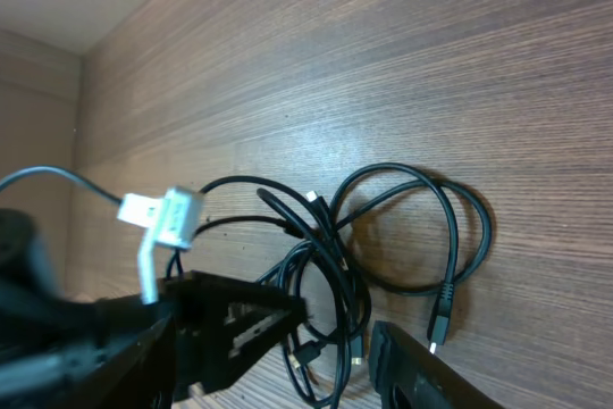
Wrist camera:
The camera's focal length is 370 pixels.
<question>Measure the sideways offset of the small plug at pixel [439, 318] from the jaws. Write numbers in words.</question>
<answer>Right: eleven centimetres</answer>
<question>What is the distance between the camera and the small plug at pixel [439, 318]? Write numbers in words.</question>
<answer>Twenty-five centimetres</answer>
